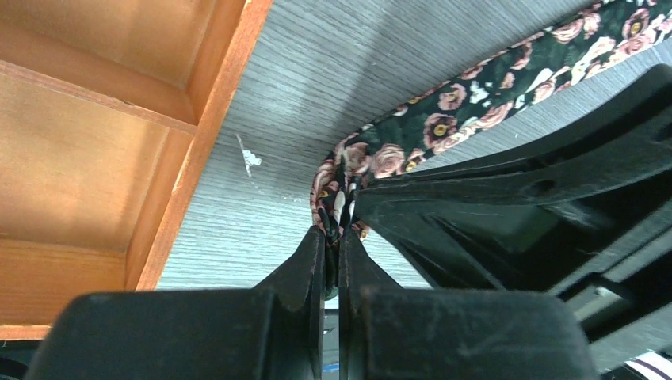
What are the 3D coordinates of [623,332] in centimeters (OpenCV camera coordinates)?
(8.3, 4.1, 9.8)

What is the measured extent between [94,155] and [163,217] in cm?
5.1

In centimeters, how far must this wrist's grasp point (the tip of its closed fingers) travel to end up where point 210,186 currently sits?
6.5

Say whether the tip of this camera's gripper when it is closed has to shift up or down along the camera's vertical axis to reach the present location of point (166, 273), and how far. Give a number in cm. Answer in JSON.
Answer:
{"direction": "down", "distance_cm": 2.6}

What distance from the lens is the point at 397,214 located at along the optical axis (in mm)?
146

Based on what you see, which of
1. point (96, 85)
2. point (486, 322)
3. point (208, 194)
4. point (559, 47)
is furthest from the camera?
point (559, 47)

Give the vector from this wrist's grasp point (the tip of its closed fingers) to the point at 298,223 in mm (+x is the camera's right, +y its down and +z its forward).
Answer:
(-20, 1, 55)

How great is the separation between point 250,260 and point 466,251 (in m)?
0.12

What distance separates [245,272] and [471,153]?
173 mm

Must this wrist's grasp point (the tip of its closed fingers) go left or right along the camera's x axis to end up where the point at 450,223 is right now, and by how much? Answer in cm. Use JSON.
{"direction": "right", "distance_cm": 4.8}

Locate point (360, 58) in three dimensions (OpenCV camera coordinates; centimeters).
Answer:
(1.2, -6.6, 16.9)

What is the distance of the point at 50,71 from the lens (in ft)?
0.28

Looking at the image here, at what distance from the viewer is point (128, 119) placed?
5.33 inches

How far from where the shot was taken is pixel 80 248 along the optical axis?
0.495ft

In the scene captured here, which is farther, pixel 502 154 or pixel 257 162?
pixel 257 162

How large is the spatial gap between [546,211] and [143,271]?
14.0cm

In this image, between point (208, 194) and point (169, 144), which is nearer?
point (169, 144)

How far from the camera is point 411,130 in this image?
190 millimetres

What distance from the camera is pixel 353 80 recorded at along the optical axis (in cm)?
17.3

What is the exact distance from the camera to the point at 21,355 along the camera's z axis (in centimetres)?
16.1

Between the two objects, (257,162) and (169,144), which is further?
(257,162)

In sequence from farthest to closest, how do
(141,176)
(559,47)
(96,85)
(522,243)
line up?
(559,47) → (141,176) → (522,243) → (96,85)

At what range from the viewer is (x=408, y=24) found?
0.561 feet

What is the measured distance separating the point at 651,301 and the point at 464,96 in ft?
0.44

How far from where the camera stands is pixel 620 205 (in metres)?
0.10

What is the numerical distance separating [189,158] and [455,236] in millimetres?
101

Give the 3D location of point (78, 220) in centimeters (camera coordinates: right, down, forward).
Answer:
(-11.0, 1.2, 14.5)
